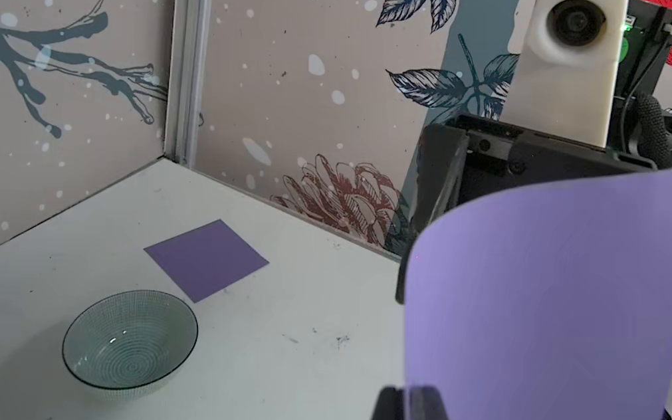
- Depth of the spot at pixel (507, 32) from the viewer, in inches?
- Its depth is about 24.1 in.
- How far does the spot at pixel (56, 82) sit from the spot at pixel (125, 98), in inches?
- Roughly 5.1 in in a straight line.
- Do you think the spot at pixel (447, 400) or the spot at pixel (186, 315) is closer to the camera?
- the spot at pixel (447, 400)
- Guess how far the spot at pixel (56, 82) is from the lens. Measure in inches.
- Around 26.5 in.
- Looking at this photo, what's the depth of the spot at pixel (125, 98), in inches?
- About 31.5 in.
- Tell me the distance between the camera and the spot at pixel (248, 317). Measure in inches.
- Depth: 24.5 in.
